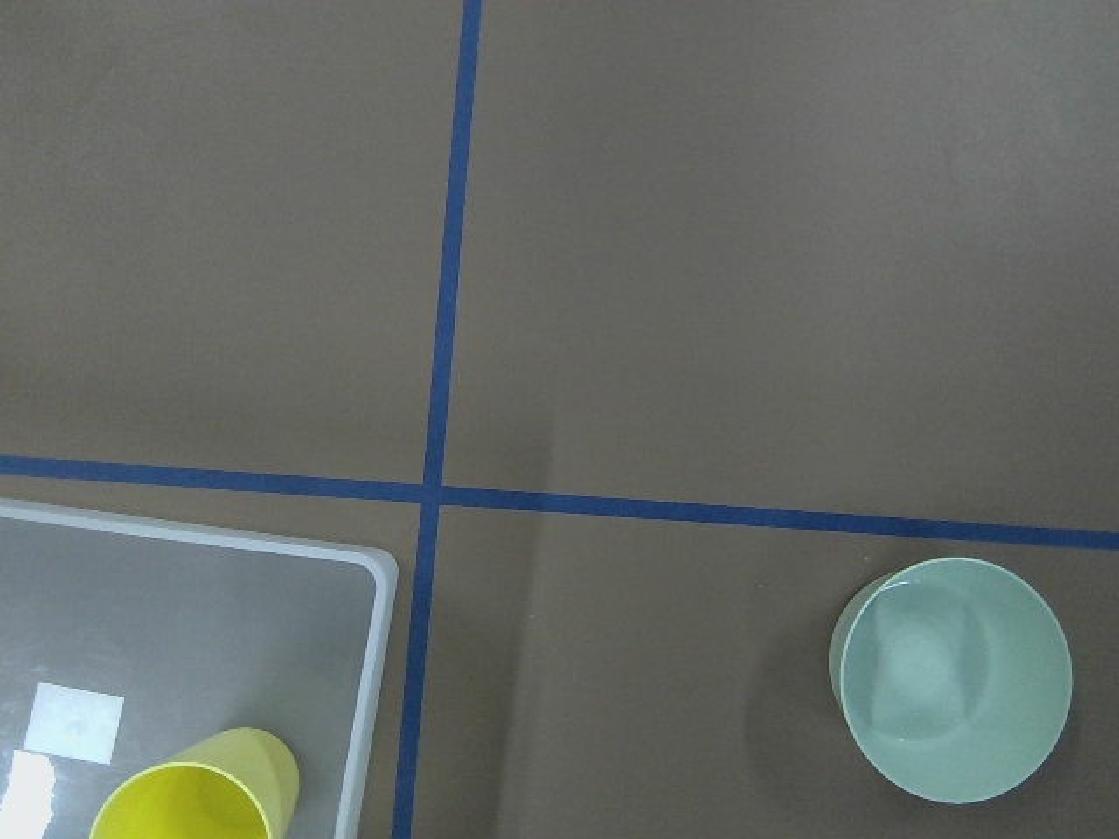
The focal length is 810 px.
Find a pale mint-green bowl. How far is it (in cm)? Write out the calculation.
Pixel: (950, 665)
Edge pixels: (848, 725), (1062, 633)
Size in pixels = √((1062 - 848)² + (725 - 633)²) = 233 px
Real size ≈ 11.8 cm
Depth = focal length × real size / size in pixels = 810 × 11.8 / 233 = 41.0 cm
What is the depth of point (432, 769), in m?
0.430
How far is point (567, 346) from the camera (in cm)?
44.7
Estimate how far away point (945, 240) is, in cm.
46.2
